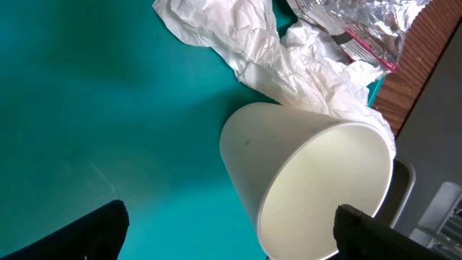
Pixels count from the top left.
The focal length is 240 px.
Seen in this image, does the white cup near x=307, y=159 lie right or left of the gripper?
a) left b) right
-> b
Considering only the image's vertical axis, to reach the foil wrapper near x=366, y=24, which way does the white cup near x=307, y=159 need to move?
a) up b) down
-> a
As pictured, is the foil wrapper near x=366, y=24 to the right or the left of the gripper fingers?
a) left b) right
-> b
